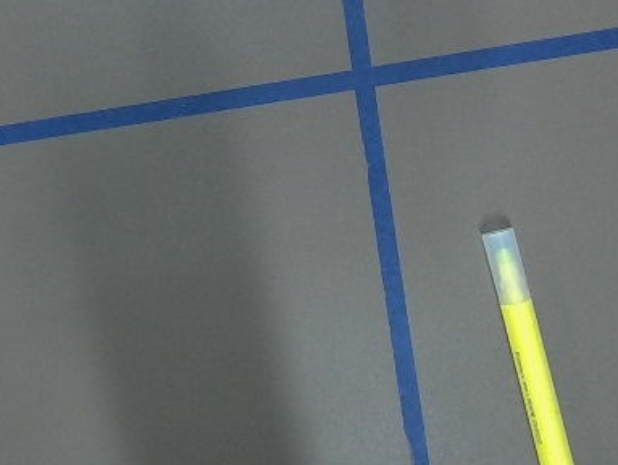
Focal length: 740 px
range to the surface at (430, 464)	386 mm
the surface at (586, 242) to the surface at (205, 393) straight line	207 mm
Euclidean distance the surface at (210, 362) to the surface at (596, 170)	217 mm
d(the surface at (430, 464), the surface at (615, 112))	199 mm
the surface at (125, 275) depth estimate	387 mm
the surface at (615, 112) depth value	367 mm
